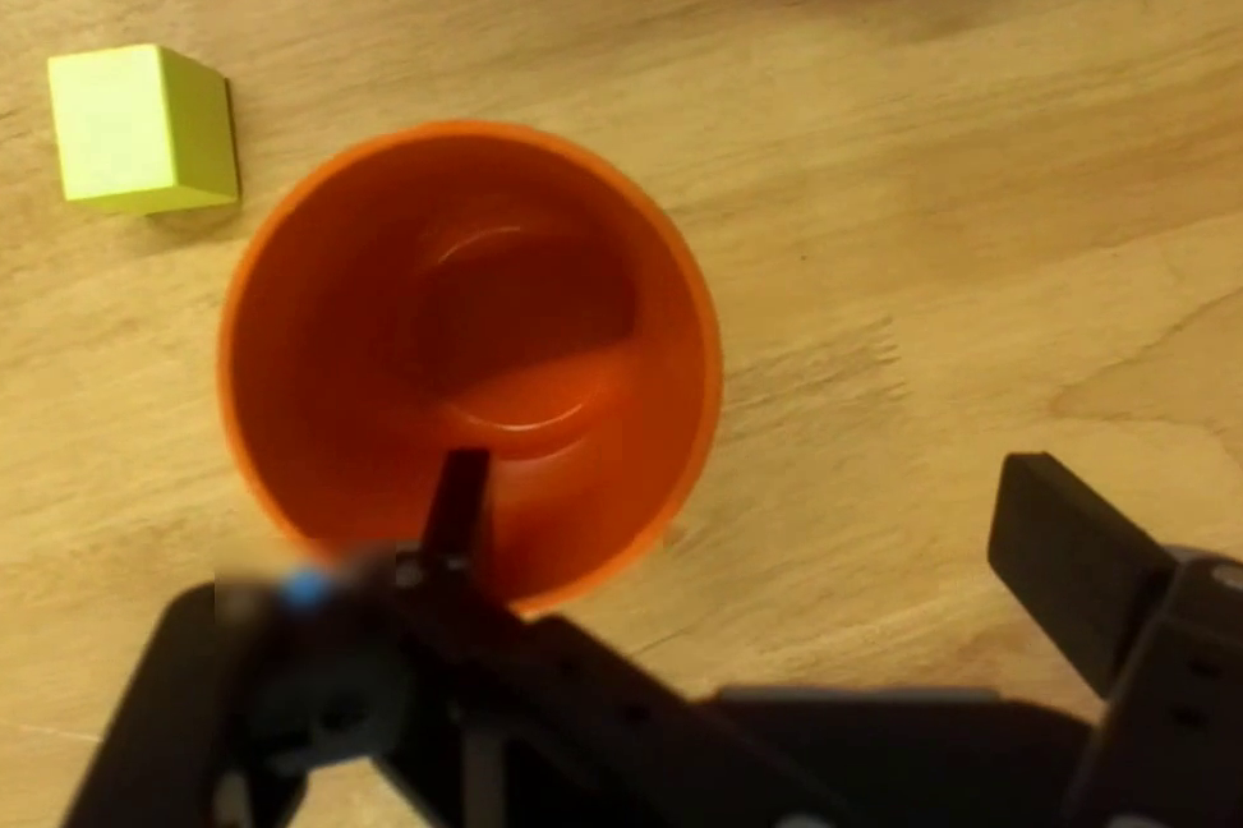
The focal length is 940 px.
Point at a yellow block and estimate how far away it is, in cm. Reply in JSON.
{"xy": [137, 101], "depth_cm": 22.3}
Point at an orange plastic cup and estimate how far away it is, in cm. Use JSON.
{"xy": [473, 308], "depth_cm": 22.0}
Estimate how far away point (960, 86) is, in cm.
24.3
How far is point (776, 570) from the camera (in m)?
0.250
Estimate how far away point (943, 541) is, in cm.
24.7
